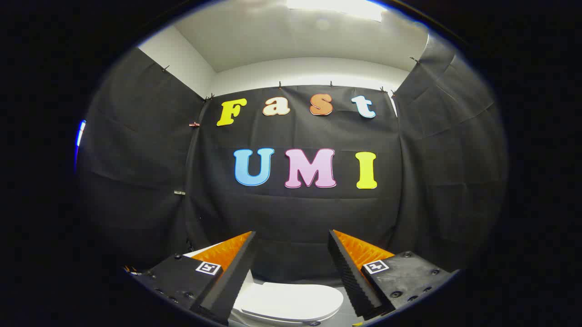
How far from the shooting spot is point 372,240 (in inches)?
33.92

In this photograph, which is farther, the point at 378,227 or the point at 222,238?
the point at 222,238

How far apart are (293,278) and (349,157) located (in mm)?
1191

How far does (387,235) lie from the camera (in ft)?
2.81

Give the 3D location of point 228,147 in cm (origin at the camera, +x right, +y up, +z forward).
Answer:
(-58.5, 21.9, 120.3)

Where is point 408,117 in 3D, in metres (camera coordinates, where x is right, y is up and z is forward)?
(1.010, 0.534, 0.979)

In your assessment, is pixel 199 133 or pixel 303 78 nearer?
pixel 199 133

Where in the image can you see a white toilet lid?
(291, 301)

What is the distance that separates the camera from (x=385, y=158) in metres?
1.02

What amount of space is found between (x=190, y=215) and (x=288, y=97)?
5.289 feet

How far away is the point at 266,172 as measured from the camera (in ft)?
3.58

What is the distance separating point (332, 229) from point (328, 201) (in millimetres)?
223

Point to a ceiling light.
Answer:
(336,7)

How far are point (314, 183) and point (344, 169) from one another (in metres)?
0.24

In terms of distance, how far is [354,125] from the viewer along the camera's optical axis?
1155 millimetres

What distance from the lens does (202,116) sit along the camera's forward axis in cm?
140.8

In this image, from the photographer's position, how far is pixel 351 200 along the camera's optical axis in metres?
0.96

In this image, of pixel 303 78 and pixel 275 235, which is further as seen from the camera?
pixel 303 78

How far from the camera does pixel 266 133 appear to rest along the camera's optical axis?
121.2 centimetres
